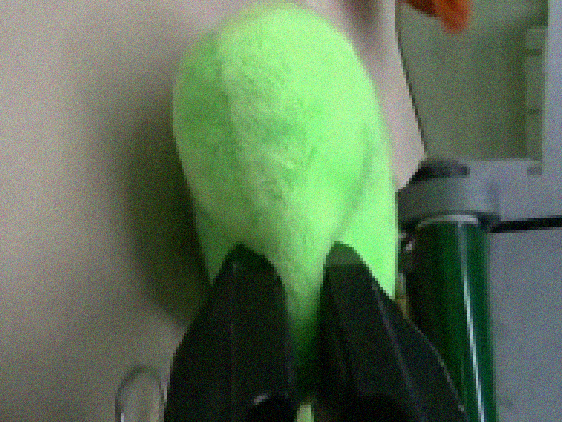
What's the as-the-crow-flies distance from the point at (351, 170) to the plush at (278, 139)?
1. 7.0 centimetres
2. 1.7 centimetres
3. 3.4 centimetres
2
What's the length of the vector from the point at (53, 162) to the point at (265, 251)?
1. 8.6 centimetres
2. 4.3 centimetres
2
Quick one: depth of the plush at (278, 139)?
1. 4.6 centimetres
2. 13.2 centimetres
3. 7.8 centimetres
3
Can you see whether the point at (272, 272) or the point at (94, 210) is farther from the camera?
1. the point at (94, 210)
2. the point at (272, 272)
1
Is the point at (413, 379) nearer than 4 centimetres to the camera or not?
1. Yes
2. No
2
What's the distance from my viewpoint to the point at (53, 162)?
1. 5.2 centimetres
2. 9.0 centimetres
2
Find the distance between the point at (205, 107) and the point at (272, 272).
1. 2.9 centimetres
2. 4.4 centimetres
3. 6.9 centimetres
1
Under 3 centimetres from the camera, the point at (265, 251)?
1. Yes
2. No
2
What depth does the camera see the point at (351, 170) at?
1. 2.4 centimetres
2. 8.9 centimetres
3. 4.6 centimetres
2
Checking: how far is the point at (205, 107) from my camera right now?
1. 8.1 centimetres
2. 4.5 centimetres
1
